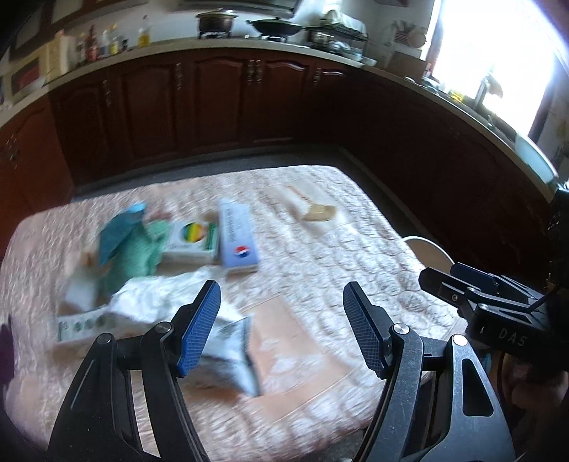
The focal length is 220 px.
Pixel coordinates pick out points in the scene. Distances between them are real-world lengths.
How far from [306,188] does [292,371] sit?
0.319 metres

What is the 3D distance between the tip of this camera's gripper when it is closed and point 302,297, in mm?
145

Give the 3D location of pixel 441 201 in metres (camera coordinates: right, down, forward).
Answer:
(0.945, -0.184, 1.038)

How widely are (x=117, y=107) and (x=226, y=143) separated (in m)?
0.738

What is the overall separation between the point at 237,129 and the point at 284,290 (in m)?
1.245

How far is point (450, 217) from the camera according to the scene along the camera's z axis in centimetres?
100.3

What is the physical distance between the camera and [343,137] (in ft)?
5.361

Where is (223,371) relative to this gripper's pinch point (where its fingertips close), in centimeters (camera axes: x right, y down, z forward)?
(-5.1, 8.7, 2.9)

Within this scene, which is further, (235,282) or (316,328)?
(235,282)

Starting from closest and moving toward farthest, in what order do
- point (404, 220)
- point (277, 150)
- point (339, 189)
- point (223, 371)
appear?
1. point (223, 371)
2. point (339, 189)
3. point (404, 220)
4. point (277, 150)

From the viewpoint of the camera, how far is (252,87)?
1069mm

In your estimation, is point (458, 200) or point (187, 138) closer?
point (458, 200)

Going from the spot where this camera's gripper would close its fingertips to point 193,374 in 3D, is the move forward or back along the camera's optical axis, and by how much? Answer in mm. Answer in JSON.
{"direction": "forward", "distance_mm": 33}

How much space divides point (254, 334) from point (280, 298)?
0.184 feet

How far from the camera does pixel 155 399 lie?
0.040 meters

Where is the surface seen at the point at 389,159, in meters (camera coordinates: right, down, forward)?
(0.740, -0.505, 1.312)

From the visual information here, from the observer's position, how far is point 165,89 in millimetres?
843

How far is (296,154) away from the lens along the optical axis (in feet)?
5.156

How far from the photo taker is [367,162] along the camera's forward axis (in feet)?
4.959

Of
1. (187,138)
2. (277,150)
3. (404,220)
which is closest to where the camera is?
(187,138)

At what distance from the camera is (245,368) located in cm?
17.0

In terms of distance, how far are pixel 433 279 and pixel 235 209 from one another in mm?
272

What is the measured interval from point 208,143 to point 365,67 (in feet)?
4.053

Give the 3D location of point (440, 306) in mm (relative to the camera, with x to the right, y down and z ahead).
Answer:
(222, 104, 235)

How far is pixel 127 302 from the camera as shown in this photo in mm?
171

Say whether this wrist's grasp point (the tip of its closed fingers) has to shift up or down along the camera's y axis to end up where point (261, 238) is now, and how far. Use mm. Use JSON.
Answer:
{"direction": "up", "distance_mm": 27}
